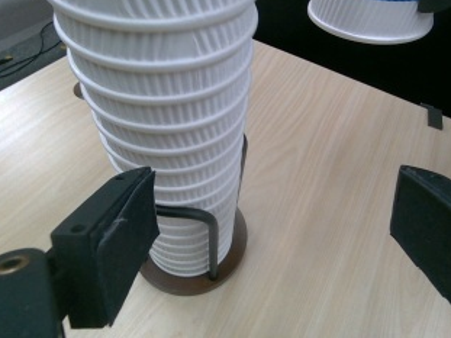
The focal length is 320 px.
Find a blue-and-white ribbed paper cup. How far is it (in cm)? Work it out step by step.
Position in the image: (373, 16)
Edges: (309, 17), (432, 17)
Apparent size = 432 - 309 = 123 px
True size ~ 7.2 cm
Distance = focal length * true size / apparent size = 320 * 7.2 / 123 = 18.7 cm
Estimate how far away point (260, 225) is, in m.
0.320
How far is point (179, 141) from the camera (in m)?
0.137
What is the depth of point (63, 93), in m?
0.411
